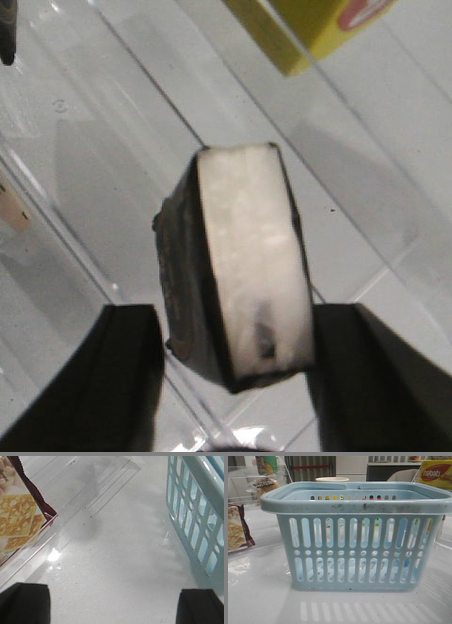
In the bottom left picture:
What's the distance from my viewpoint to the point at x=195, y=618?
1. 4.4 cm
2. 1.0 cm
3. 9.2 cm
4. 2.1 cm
3
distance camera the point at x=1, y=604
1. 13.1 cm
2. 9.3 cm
2
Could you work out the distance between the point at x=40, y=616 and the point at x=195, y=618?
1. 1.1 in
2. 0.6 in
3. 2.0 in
3
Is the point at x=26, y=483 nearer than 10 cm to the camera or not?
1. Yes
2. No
2
